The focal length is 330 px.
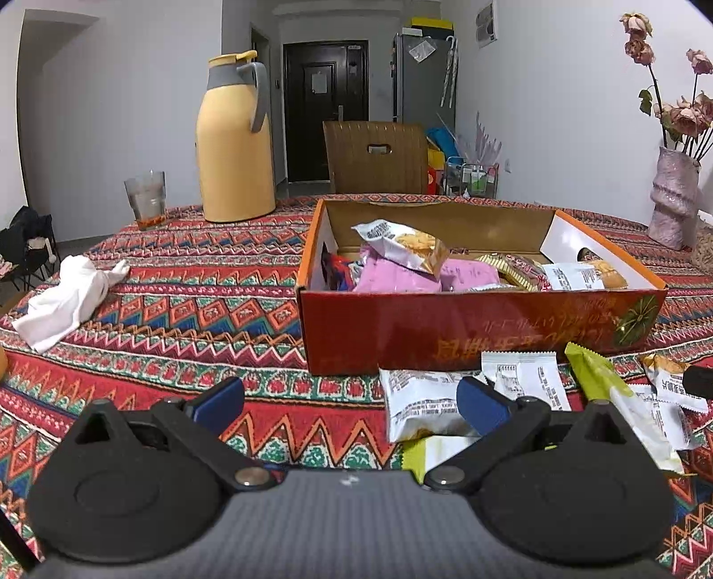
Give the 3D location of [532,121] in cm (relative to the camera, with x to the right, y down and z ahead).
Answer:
(93.9, -91.3, 136.8)

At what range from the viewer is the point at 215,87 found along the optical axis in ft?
1.496

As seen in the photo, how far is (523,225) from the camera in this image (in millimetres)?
401

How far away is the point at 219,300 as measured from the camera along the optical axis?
1.051 ft

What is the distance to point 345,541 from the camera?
0.140 feet

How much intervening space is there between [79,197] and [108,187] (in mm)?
454

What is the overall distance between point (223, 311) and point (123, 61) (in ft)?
10.650

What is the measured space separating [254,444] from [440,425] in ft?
0.352

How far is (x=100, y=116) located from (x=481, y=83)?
10.808ft

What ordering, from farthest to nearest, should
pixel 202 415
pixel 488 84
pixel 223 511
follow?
pixel 488 84 > pixel 202 415 > pixel 223 511

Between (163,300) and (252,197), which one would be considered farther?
(252,197)

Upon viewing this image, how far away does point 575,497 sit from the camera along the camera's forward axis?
0.144 feet

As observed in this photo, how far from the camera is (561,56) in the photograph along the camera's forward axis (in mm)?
960

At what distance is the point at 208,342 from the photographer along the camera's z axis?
260 millimetres

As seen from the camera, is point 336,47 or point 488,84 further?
point 336,47

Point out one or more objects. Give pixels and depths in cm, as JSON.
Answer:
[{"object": "orange snack box", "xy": [481, 330], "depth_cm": 20.7}, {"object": "brown chair", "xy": [374, 156], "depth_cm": 112.7}, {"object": "patterned tablecloth", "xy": [187, 285], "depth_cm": 35.0}, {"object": "dark door", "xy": [328, 107], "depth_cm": 414.8}, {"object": "grey fridge", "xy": [424, 76], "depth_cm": 246.3}]

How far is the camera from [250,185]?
540mm

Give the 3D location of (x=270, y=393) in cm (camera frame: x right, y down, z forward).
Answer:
(-5.5, 6.5, 21.5)
